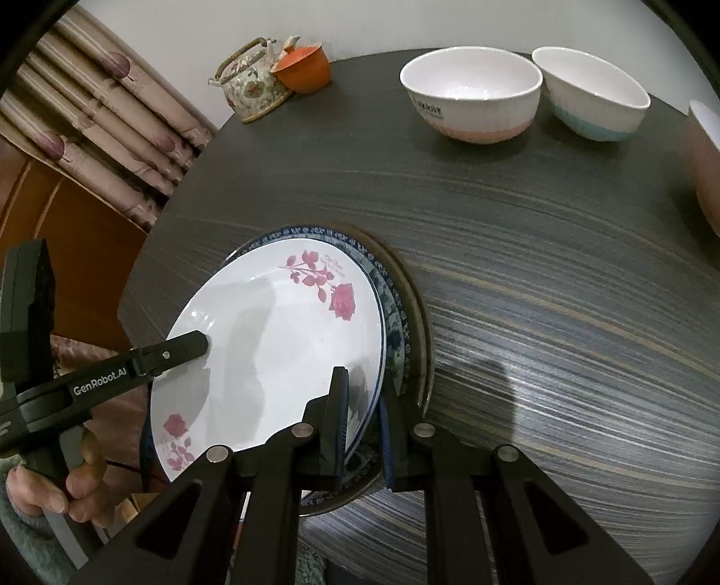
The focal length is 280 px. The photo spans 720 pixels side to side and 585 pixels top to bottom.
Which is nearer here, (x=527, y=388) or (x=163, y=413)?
(x=527, y=388)

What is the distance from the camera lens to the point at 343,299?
15.1cm

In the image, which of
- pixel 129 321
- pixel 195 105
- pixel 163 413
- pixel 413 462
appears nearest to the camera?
pixel 413 462

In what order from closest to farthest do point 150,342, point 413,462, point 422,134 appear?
point 413,462 < point 422,134 < point 150,342

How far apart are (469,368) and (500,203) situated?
4.48 inches

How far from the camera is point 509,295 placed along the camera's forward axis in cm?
14.6

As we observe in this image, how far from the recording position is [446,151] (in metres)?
0.20

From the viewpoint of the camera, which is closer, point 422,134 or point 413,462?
point 413,462

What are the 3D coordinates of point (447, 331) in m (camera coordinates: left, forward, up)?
(-0.049, 0.154, -0.017)

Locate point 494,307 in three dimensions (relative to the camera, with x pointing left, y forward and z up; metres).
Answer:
(-0.077, 0.147, -0.003)

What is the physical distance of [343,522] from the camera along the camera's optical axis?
0.13 meters

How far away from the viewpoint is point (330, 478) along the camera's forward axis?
63mm

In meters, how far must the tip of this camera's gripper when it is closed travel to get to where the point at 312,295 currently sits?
0.06

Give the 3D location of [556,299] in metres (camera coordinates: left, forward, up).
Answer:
(-0.114, 0.133, 0.002)

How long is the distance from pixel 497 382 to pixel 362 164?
204 millimetres

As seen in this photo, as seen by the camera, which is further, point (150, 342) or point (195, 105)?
point (195, 105)

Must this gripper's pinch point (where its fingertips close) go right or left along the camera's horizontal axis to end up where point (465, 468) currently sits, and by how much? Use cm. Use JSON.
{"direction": "right", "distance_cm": 2.6}

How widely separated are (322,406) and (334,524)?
0.11 metres

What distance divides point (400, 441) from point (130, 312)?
45.4cm

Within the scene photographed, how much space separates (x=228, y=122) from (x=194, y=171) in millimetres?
139

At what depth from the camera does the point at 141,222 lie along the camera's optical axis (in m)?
0.63

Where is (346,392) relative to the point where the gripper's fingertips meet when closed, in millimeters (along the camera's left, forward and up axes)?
(7, -29, 3)

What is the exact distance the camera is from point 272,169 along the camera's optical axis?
0.28m

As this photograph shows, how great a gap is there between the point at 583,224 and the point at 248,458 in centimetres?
22.0

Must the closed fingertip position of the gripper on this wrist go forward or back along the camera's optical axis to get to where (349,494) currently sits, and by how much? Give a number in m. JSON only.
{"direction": "back", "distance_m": 0.022}

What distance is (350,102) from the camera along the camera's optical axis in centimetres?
27.8

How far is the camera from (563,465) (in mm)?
101
